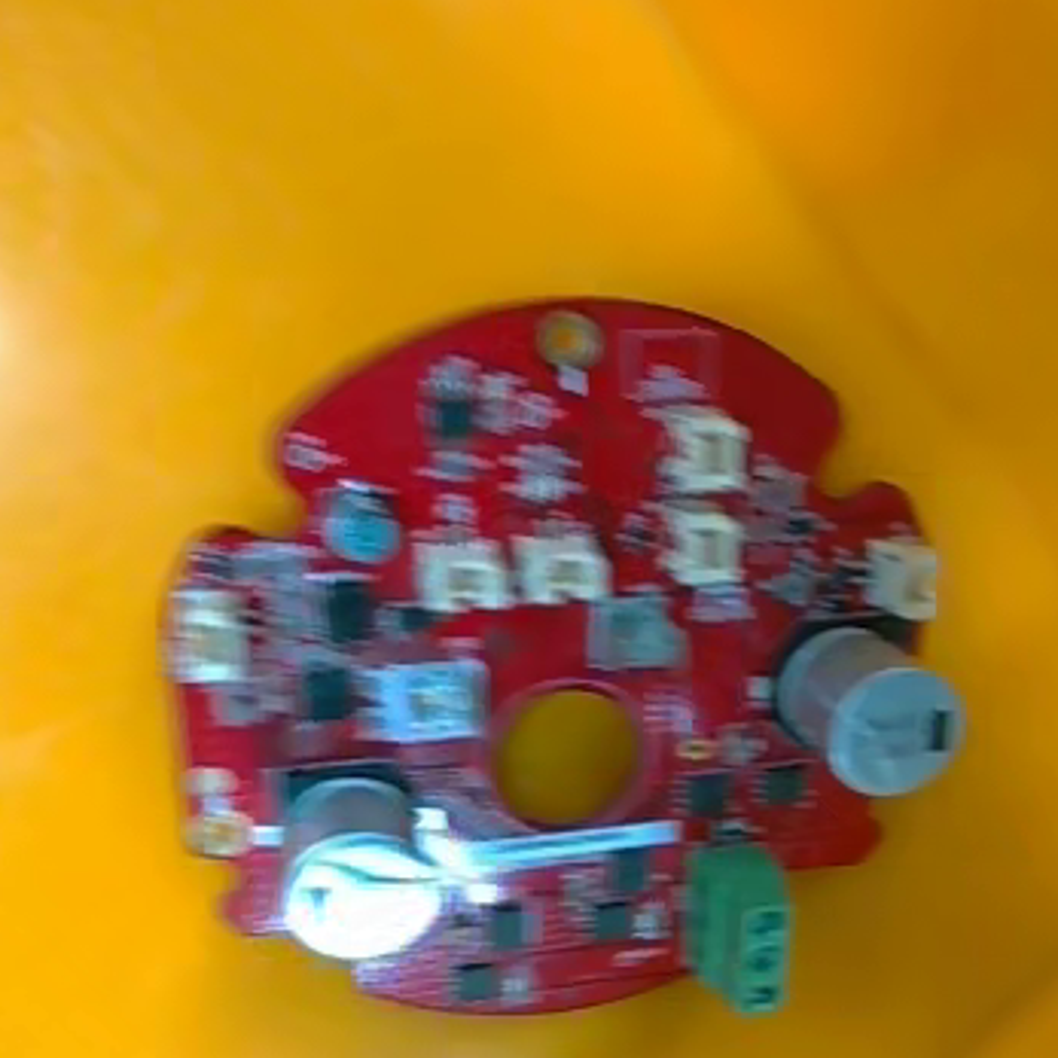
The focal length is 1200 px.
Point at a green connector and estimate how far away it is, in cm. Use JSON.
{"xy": [739, 925], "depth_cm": 14.3}
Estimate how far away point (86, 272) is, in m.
0.13
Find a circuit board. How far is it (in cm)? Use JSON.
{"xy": [666, 519], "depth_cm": 13.6}
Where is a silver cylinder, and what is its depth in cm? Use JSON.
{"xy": [879, 721], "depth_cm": 13.3}
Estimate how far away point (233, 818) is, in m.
0.14
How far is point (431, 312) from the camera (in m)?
0.14
